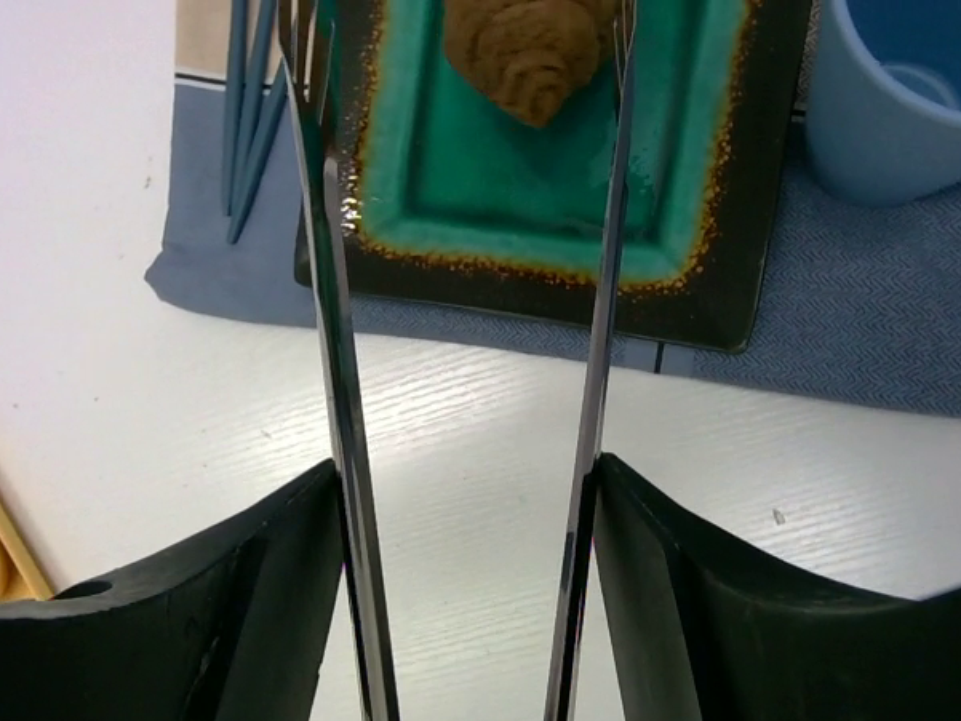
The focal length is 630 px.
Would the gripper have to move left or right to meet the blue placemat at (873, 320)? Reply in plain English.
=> Relative to my fingers, the blue placemat at (873, 320) is on my right.
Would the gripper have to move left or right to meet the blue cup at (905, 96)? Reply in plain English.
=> Relative to my fingers, the blue cup at (905, 96) is on my right.
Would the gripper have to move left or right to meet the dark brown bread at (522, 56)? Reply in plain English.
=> Relative to my fingers, the dark brown bread at (522, 56) is on my right.
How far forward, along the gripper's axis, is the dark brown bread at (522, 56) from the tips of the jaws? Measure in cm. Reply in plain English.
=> For the fingertips to be even with the dark brown bread at (522, 56), the arm must advance 17.2 cm.
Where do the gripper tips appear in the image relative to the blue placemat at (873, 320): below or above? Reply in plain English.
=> The gripper tips appear below the blue placemat at (873, 320) in the image.
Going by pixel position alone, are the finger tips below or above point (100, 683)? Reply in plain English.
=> In the picture, the finger tips are above point (100, 683).
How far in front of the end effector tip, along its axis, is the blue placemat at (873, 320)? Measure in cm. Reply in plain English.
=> Projected onto the approach axis, the distance from the fingertips to the blue placemat at (873, 320) comes to 10.8 cm.
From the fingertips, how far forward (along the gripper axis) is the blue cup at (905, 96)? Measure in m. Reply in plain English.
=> For the fingertips to be even with the blue cup at (905, 96), the arm must advance 0.073 m.
